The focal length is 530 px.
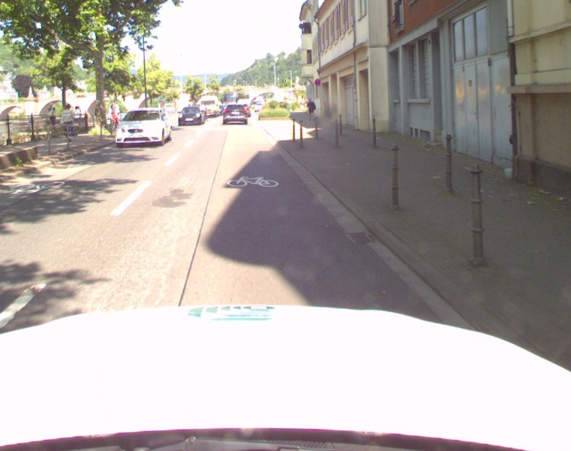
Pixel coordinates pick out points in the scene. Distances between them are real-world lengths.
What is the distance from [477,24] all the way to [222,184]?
267 inches

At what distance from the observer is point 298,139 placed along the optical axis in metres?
19.7

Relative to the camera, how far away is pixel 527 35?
824 cm

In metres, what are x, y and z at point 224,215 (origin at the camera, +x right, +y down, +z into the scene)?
(-0.85, -0.15, 7.33)

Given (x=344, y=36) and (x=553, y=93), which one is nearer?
(x=553, y=93)

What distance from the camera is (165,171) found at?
11.6m

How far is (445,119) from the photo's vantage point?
15.5 metres

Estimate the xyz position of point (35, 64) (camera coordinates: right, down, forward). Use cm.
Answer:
(-1824, -1130, 3568)

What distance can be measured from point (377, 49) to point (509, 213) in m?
16.8

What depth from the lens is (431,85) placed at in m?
16.0

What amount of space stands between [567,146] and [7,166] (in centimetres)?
1155

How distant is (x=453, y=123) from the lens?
46.5 ft

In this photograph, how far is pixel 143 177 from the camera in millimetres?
10590

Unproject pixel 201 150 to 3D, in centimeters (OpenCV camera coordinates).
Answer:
(-269, -231, 1663)

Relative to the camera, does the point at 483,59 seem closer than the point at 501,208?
No

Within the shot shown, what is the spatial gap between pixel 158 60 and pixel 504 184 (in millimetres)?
57133

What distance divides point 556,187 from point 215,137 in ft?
54.2

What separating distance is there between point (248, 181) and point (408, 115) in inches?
425

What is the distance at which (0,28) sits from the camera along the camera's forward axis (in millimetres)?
26946

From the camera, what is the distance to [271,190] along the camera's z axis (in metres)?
9.30

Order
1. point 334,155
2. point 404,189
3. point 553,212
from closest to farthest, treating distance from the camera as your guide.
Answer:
point 553,212 < point 404,189 < point 334,155

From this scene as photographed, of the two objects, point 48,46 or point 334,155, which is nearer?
point 334,155

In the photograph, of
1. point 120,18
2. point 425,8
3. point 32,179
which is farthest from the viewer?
point 120,18
